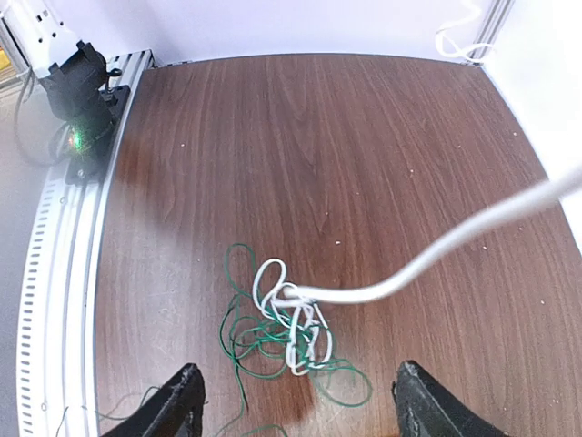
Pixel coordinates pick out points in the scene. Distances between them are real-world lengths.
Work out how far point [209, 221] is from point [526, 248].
roughly 43 cm
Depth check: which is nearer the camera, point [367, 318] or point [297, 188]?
point [367, 318]
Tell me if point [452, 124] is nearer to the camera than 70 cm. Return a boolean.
true
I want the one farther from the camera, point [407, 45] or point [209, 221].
point [407, 45]
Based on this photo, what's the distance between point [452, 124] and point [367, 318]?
roughly 35 cm
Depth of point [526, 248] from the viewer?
roughly 35 cm
